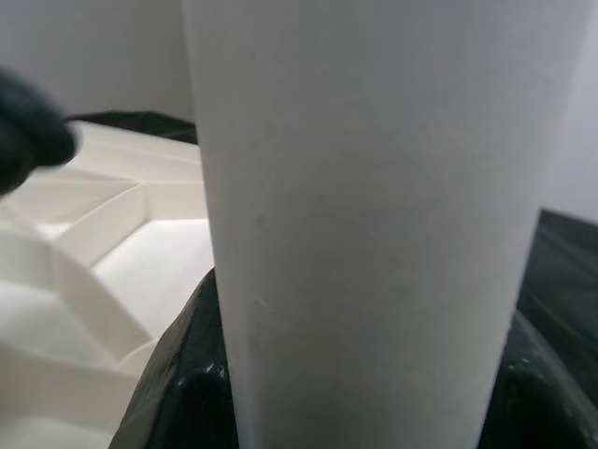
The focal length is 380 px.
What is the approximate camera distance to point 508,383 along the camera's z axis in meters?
0.057

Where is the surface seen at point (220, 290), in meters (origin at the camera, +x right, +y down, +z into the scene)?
(-0.012, 0.011, 0.058)

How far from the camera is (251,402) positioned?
5.7 cm

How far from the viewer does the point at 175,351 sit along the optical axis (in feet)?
0.196

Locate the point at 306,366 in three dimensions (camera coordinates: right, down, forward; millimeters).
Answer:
(1, 20, 53)

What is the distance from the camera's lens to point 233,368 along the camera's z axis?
5.8 cm

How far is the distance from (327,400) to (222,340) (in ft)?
0.060

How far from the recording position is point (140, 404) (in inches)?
2.21

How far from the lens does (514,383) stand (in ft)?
0.188

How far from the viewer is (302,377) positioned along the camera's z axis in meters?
0.053

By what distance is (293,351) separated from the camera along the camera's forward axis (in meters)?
0.052

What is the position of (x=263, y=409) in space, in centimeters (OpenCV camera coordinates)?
(-0.5, 2.8, 5.7)

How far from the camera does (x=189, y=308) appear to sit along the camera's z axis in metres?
0.068
